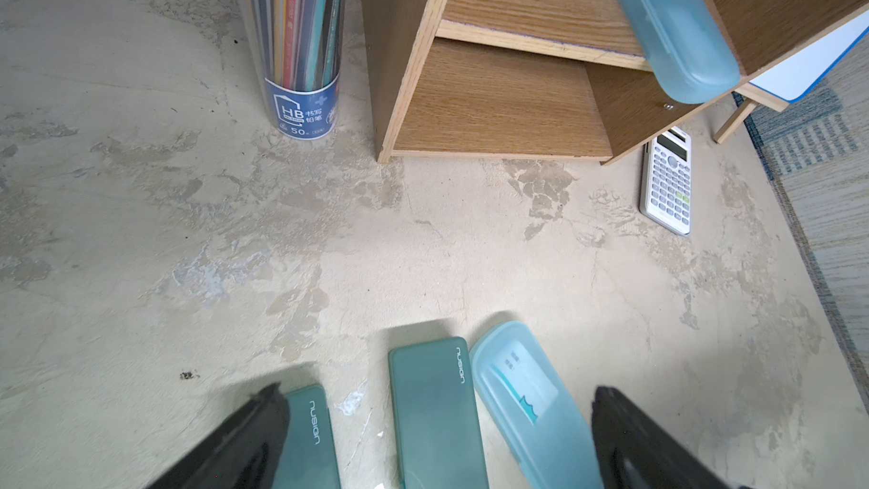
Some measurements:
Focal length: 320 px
Sideways distance, fingertips to the blue lid seen at (526, 397)? A rough figure will do.
=> For the blue lid seen at (526, 397): 3 in right.
What is the forward (approach-axis) distance from the jaw tips to the blue lid seen at (526, 397)? A rough figure will do.
=> Close to 5 in.
